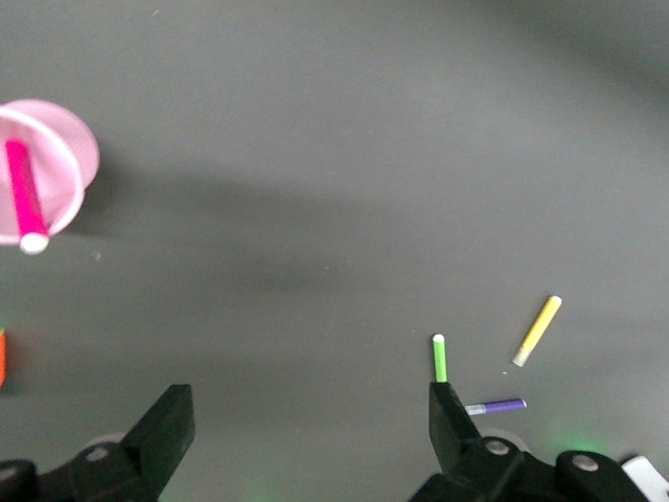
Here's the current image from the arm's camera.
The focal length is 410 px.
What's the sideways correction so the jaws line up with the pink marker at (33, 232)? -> 19 cm left
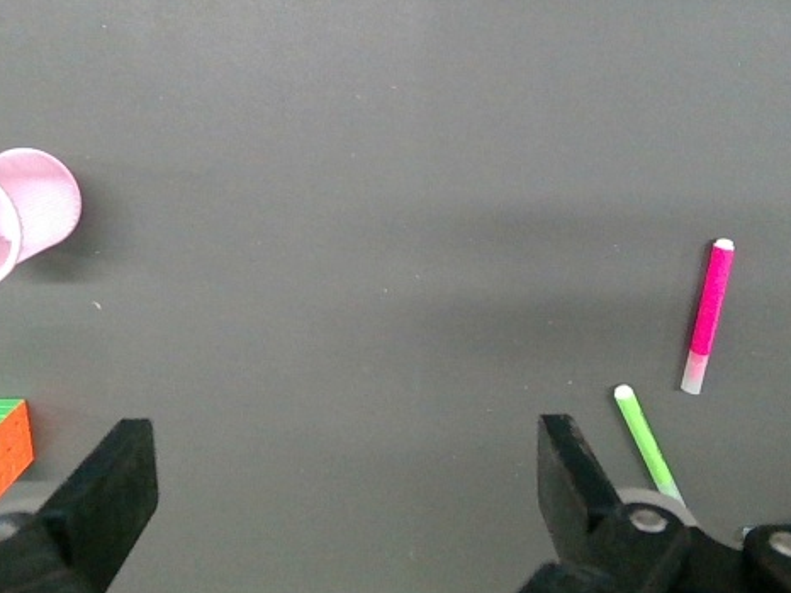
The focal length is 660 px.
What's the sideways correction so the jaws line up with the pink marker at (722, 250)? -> 27 cm right
